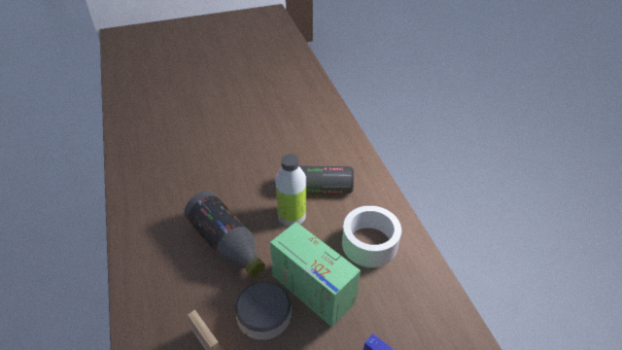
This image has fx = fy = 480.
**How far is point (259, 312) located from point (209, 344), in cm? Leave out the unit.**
8.8

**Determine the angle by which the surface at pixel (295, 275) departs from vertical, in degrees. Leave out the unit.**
0

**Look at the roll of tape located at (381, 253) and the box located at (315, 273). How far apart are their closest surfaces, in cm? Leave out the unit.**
6.0

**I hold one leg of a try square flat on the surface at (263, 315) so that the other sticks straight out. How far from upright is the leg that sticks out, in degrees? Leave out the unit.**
0

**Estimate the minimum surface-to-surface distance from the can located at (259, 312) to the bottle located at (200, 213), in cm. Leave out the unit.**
1.6

